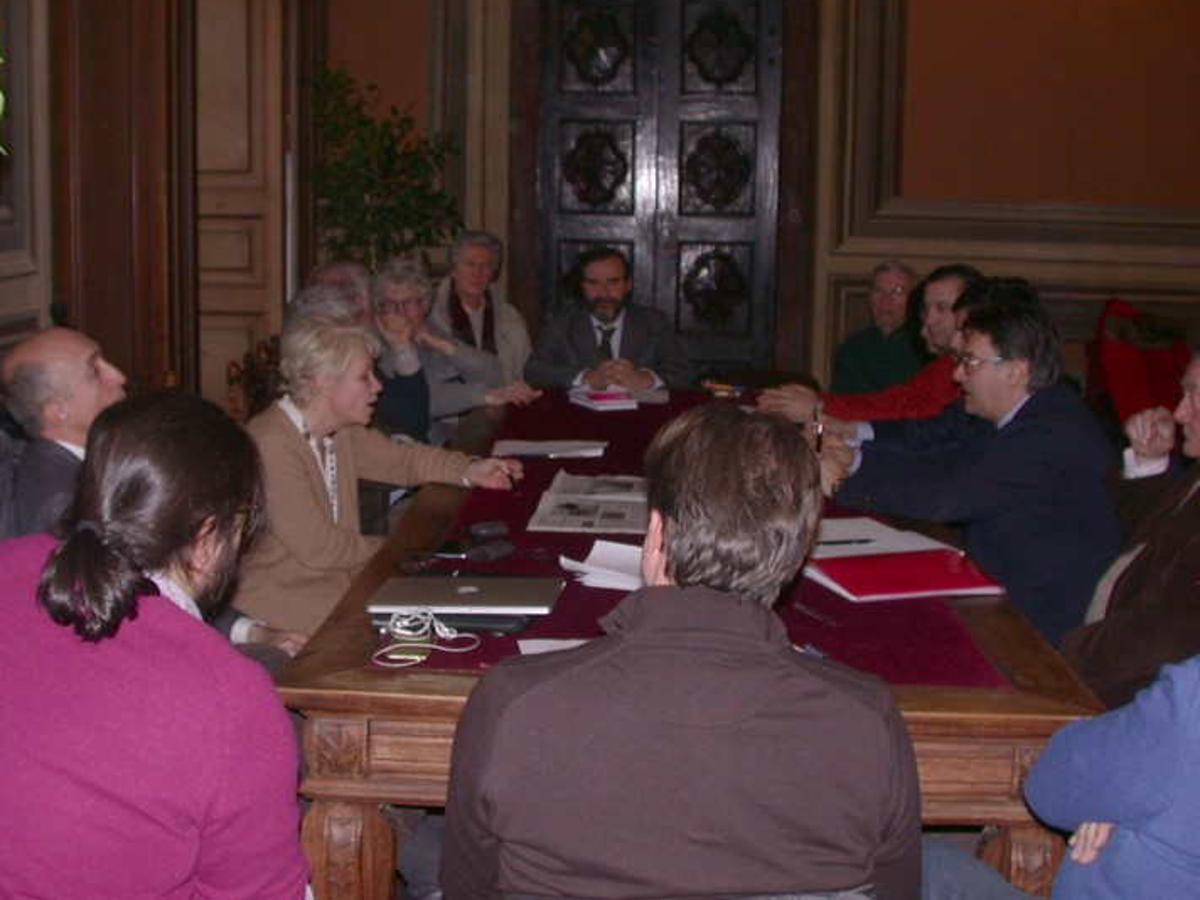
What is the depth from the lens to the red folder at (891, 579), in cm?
260.7
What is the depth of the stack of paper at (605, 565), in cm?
265.6
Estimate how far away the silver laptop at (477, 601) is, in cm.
237.9
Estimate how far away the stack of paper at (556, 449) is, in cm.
388.5
